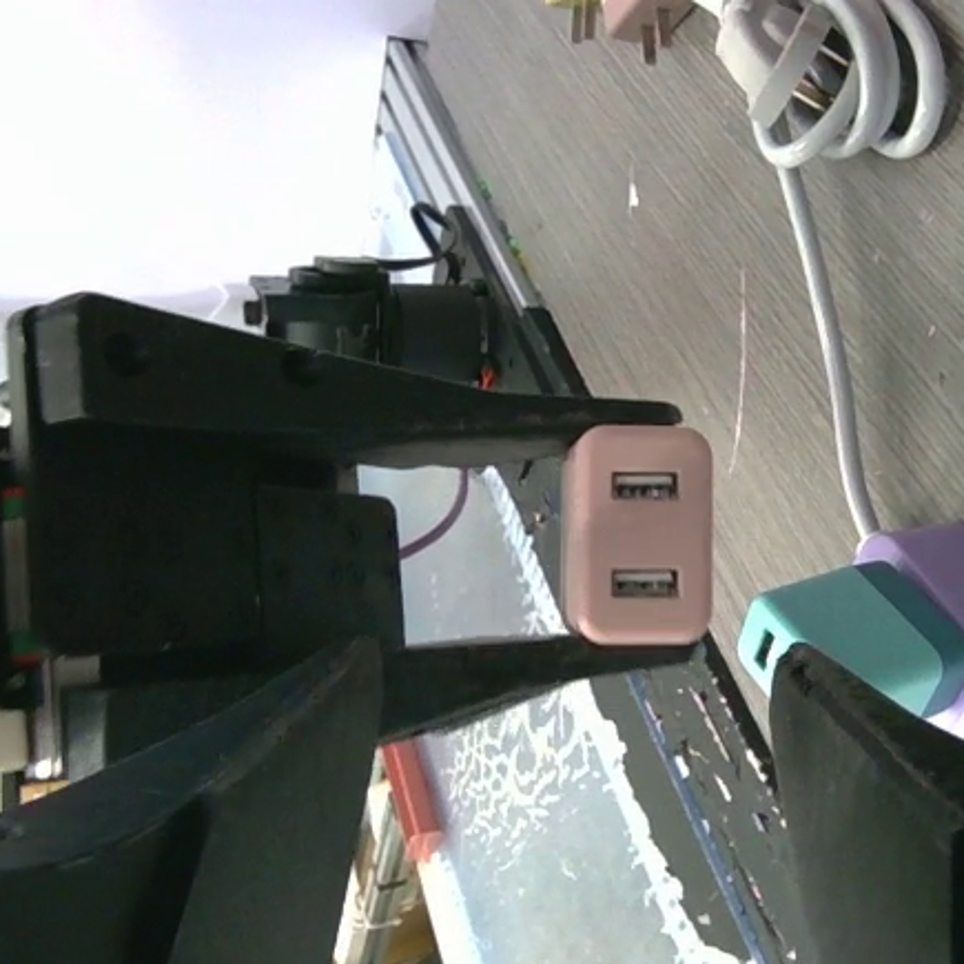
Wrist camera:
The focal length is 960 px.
1. If this photo were rotated 180 degrees, which side would the teal plug be on, right or left?
left
2. Nudging the teal plug so it sits further from the image's vertical centre line means moving it which way, left or right?
right
